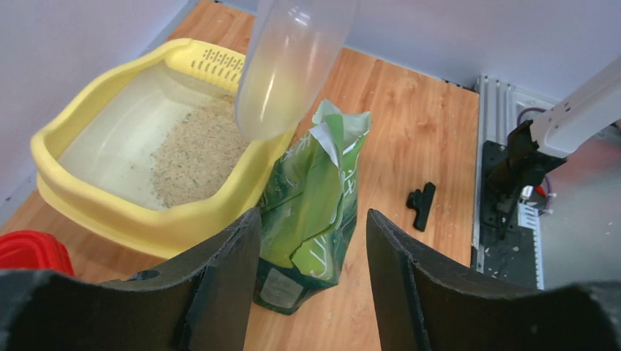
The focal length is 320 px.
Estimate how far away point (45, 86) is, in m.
0.487
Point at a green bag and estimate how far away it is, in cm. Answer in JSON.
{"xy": [309, 199], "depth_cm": 25.9}
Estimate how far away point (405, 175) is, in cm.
60.9
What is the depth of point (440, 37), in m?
0.742
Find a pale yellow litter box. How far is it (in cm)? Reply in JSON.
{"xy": [151, 89], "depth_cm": 55.9}
